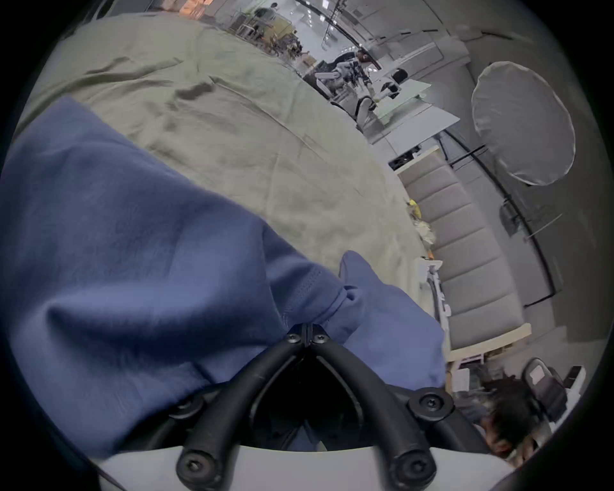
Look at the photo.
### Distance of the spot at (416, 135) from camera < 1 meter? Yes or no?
No

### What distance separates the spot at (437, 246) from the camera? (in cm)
73.7 centimeters

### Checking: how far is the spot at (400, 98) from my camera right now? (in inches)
98.6 inches

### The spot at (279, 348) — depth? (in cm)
7.9 centimeters

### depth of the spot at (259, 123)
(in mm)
173 millimeters

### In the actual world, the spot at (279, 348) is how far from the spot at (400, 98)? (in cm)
425.1 centimeters

